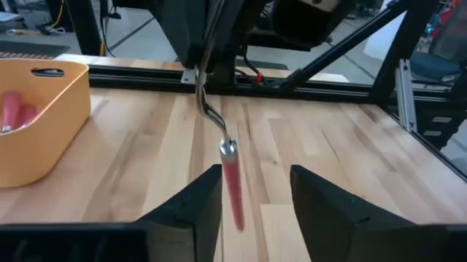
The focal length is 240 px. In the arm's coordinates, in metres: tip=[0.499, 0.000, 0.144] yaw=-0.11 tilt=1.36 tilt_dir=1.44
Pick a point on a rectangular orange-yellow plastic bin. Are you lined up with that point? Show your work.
Rectangular orange-yellow plastic bin: at (34, 145)
Where the gripper would land if lowered straight down: below the picture
Offset right in the picture ≈ -0.215 m
Offset up in the picture ≈ 0.117 m
Picture right, in the arm's axes = (cos(yaw), sin(yaw)) = (cos(-0.11), sin(-0.11)) = (0.994, -0.110)
Picture up, in the arm's axes = (-sin(yaw), cos(yaw)) = (0.110, 0.994)
Move = offset right × picture right + offset up × picture up = -0.215 × (0.994, -0.110) + 0.117 × (0.110, 0.994) = (-0.201, 0.140) m
Target = tip + move = (0.499, 0.000) + (-0.201, 0.140) = (0.298, 0.140) m
Distance to move = √((-0.201)² + 0.140²) = 0.245 m
Lined up (within 0.02 m)? 0.245 ≥ 0.02, so no
